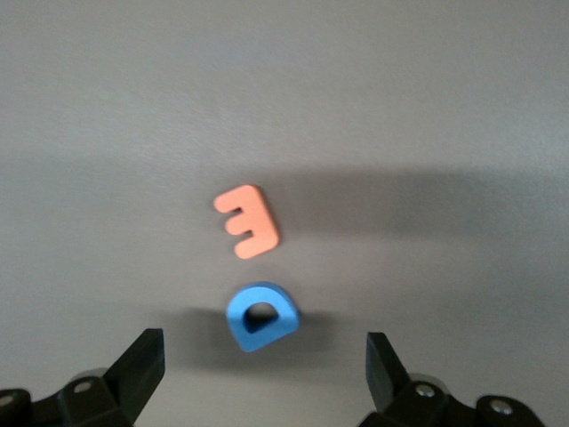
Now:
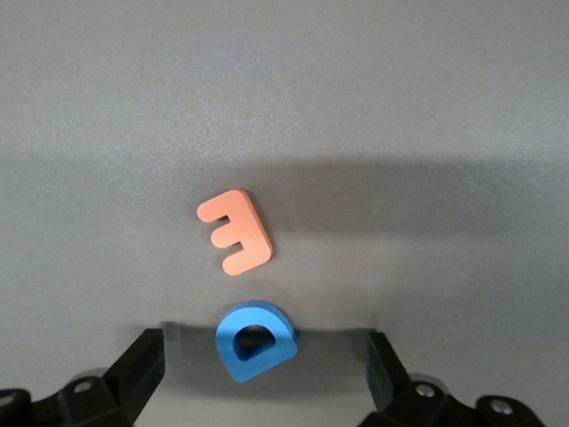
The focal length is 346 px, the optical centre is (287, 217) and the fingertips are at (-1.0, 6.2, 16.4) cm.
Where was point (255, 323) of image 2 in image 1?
[262, 301]
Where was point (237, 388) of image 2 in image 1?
[245, 358]
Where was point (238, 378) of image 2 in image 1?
[246, 349]
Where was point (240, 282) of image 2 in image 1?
[250, 265]
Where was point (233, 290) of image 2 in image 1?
[243, 272]
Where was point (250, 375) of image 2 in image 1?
[256, 346]
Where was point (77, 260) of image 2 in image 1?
[108, 244]
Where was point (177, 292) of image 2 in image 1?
[194, 273]
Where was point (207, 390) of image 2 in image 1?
[218, 360]
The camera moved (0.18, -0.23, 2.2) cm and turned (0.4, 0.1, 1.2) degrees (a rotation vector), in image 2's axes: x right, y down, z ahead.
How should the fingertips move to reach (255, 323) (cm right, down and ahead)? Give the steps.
Same point in image 1: (262, 301)
Lens distortion: small
Corrected for the turn = (262, 301) rotated by (-0.4, -0.1, -1.2) degrees = (263, 304)
Shift in y = 304 - 323 = -19 px
Pixels from centre = 304 - 217 = 87 px
Depth = (focal length * move down - pixels from centre * move ahead) / shift = (346 * (-0.23) - 87 * 2.2) / (-19) = (-79.58 - 191.4) / (-19) = -270.98 / (-19) = 14.3 cm
Right of the camera = (x - centre x) * depth / focal length = (255 - 287) * 14.3 / 346 = -1.3 cm
Down from the camera = (y - centre y) * depth / focal length = (323 - 217) * 14.3 / 346 = 4.4 cm
From the fingertips = (right, down, depth) - fingertips = (-1.3, 4.4, 14.3) - (-1.0, 6.2, 16.4) = (-0.3, -1.8, -2.1) cm
Between the fingers? no
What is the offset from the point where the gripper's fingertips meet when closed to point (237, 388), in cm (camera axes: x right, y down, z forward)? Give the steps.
Same point in image 1: (245, 358)
Lens distortion: small
Corrected for the turn = (245, 358) rotated by (-0.4, -0.1, -1.2) degrees = (247, 362)
Shift in y = 362 - 388 = -26 px
Pixels from centre = 362 - 217 = 145 px
Depth = (focal length * move down - pixels from centre * move ahead) / shift = (346 * (-0.23) - 145 * 2.2) / (-26) = (-79.58 - 319) / (-26) = -398.58 / (-26) = 15.3 cm
Right of the camera = (x - centre x) * depth / focal length = (237 - 287) * 15.3 / 346 = -2.2 cm
Down from the camera = (y - centre y) * depth / focal length = (388 - 217) * 15.3 / 346 = 7.6 cm
From the fingertips = (right, down, depth) - fingertips = (-2.2, 7.6, 15.3) - (-1.0, 6.2, 16.4) = (-1.2, 1.4, -1.1) cm
Between the fingers? maybe
